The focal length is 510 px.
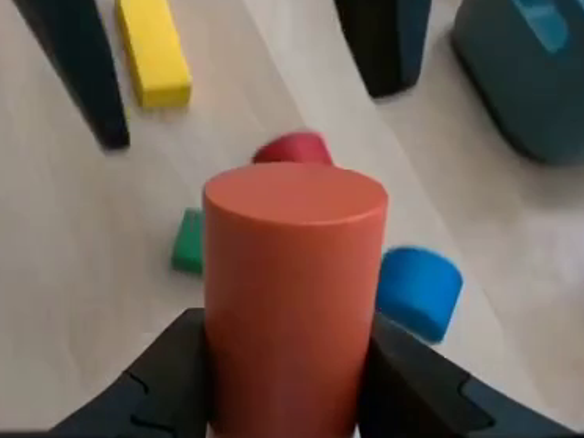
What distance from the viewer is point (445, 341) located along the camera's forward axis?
234 mm

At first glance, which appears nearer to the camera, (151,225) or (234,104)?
(151,225)

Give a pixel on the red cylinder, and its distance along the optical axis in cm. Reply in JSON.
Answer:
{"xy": [294, 325], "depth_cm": 7.5}

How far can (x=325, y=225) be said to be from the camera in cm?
6.9

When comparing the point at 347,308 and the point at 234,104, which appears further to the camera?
the point at 234,104

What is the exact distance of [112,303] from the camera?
0.197 metres

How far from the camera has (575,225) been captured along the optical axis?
0.956 ft

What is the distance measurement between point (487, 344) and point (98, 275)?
0.176 metres

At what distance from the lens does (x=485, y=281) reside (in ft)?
0.842

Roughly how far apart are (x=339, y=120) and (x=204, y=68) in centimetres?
7.7

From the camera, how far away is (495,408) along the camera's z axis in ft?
0.216

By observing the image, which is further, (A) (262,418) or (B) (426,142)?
(B) (426,142)

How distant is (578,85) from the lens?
0.254m

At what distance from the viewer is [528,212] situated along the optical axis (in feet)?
0.938

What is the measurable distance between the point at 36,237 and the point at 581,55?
253 mm

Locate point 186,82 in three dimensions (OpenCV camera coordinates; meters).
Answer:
(-0.051, -0.065, 0.241)

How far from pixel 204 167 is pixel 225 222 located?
0.173 m

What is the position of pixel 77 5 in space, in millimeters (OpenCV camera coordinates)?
(-31, -31, 70)
